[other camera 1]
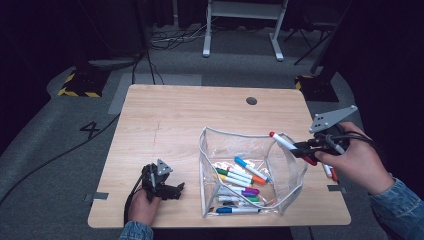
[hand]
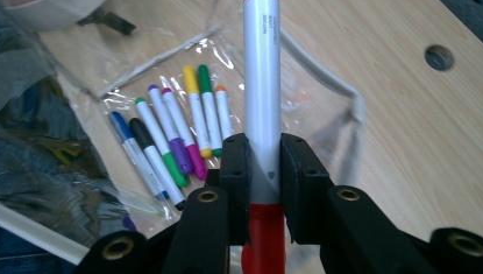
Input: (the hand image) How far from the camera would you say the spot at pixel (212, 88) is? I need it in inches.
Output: 14 inches
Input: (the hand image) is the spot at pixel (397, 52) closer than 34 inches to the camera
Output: yes
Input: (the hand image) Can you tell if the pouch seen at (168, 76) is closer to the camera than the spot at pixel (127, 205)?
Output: no
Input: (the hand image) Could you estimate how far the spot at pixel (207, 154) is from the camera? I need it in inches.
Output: 13 inches
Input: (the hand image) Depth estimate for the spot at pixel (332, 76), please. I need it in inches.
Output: 15 inches
